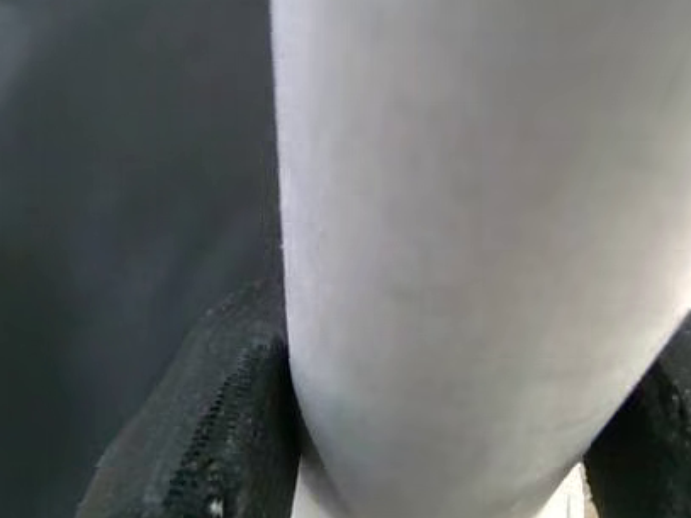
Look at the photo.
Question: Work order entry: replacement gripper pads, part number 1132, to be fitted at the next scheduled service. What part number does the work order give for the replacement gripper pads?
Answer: The part number given is 1132.

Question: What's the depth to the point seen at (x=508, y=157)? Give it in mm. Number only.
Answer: 57

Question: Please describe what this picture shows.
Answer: The picture is a blurry close-up of a smooth, pale grey or whitish object with a rounded lower end, positioned between dark, textured gripper fingers against a dark grey background on the left.

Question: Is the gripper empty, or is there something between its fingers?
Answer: There is a pale, smooth object between the fingers of the gripper.

